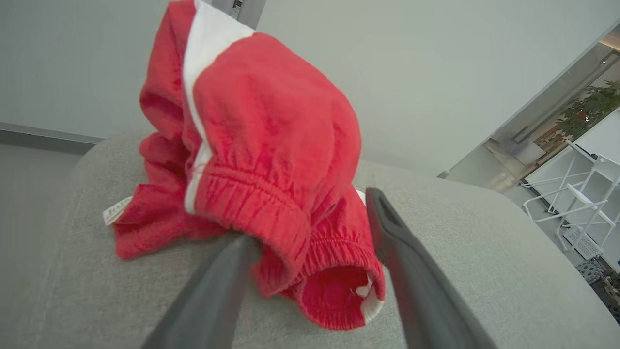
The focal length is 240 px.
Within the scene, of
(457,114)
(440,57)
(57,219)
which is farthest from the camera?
(457,114)

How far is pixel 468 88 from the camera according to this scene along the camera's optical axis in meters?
0.697

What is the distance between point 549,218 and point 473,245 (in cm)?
307.3

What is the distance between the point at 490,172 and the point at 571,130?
1.349 metres

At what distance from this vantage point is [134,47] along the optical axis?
0.417m

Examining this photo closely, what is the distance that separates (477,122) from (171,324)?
3.350ft

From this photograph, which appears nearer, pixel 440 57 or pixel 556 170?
pixel 440 57

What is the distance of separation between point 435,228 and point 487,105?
2.151ft

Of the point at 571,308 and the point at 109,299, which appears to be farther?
the point at 571,308

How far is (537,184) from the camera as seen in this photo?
274.3 cm

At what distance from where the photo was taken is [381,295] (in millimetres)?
150

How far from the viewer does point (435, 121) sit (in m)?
0.770

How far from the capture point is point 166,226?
16.3cm

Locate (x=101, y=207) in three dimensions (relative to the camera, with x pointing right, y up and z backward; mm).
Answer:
(-173, -28, -194)

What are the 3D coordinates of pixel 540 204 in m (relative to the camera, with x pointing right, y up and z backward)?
(2.673, -0.346, -2.652)

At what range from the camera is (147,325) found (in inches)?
5.71

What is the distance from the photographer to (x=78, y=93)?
1.446ft

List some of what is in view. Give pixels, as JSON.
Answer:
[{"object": "clothing", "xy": [261, 145]}]
